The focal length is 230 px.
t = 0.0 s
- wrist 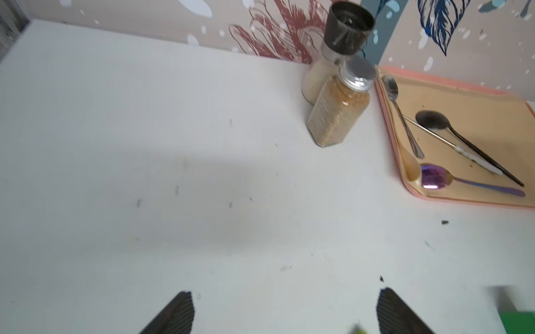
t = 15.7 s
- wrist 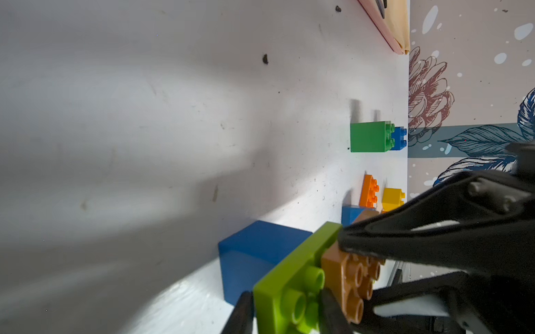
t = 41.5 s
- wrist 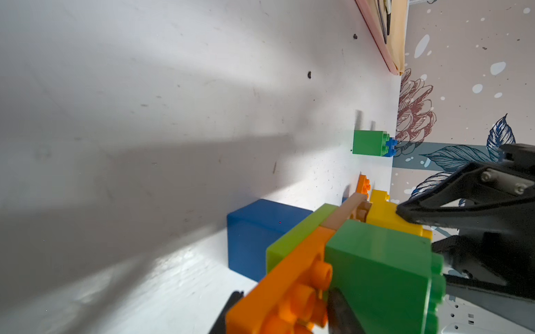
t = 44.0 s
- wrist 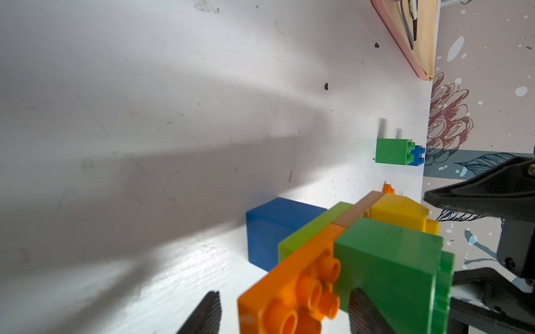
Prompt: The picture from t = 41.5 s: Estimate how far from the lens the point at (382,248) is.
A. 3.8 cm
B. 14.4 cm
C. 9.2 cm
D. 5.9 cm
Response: C. 9.2 cm

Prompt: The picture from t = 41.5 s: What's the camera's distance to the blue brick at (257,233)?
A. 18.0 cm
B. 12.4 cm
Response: B. 12.4 cm

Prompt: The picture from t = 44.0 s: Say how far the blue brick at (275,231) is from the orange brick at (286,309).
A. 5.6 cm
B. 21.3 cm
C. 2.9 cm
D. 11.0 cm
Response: A. 5.6 cm

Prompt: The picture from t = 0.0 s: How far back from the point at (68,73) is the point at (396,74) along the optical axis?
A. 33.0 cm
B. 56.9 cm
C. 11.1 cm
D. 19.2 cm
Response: C. 11.1 cm

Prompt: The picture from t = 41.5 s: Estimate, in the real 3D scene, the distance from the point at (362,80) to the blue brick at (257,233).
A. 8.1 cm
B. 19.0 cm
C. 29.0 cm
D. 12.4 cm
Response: C. 29.0 cm

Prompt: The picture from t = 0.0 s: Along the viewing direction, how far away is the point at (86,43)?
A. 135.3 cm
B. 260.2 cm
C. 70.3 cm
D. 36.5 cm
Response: D. 36.5 cm

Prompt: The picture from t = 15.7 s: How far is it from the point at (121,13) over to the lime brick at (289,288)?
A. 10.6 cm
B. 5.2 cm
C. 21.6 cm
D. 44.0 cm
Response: A. 10.6 cm

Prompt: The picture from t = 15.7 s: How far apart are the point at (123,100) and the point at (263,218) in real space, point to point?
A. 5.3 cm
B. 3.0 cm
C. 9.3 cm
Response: C. 9.3 cm

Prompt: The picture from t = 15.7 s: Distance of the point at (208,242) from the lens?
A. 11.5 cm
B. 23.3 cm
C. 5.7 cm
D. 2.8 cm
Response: A. 11.5 cm

